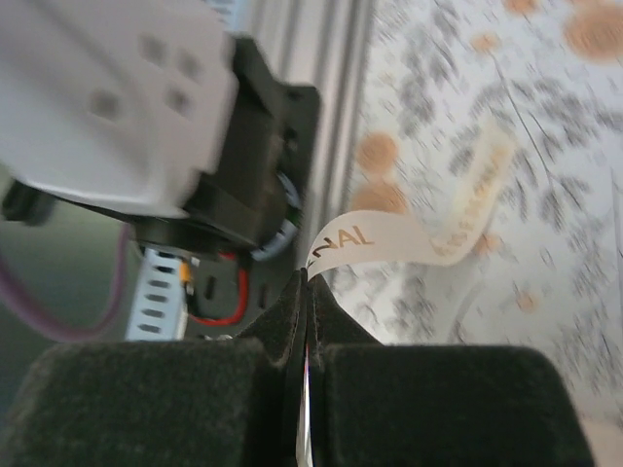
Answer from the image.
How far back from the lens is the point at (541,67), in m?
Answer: 0.249
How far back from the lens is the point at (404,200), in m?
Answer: 0.252
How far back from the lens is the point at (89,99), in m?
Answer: 0.077
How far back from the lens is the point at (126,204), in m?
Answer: 0.107
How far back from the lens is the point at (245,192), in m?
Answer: 0.147
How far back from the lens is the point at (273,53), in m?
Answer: 0.303
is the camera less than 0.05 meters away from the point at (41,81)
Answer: No.
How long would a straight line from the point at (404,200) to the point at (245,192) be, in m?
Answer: 0.136
